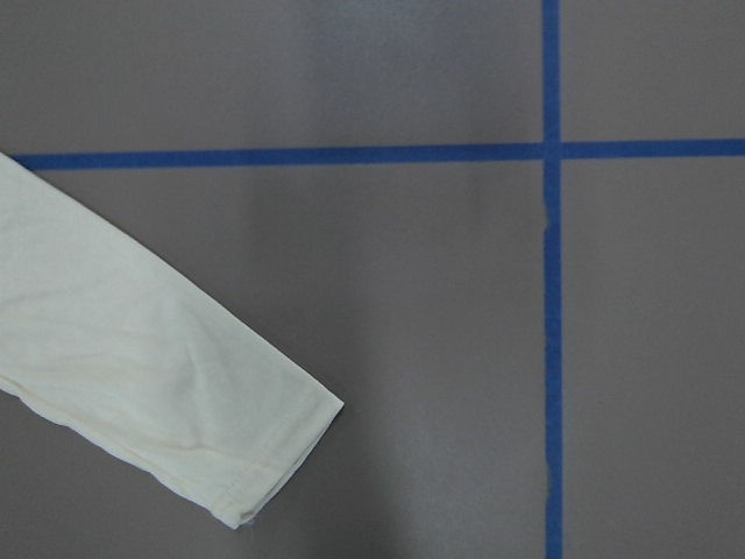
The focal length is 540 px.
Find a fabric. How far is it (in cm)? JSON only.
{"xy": [118, 349], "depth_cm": 32.1}
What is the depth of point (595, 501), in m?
0.314
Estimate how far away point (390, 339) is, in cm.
31.7
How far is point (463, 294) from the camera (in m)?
0.314
